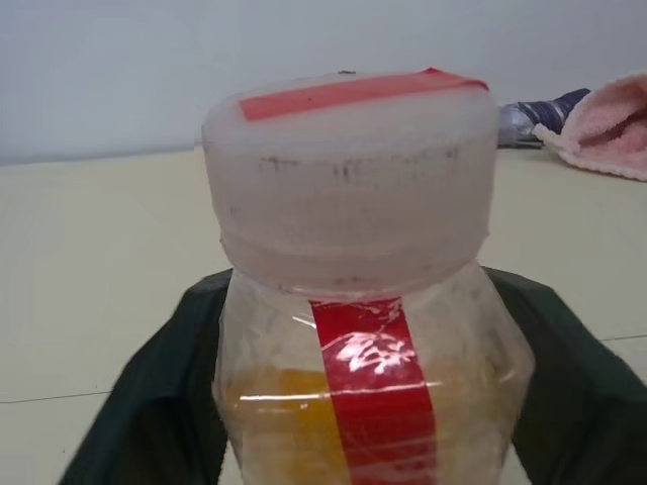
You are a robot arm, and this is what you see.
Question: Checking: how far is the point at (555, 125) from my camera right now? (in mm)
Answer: 416mm

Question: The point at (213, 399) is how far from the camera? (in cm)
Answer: 7cm

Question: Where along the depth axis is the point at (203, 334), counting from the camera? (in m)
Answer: 0.07m

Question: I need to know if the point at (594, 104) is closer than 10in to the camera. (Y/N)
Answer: N

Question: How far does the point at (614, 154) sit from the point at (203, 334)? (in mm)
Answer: 446mm

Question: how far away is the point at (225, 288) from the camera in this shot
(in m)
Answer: 0.07m

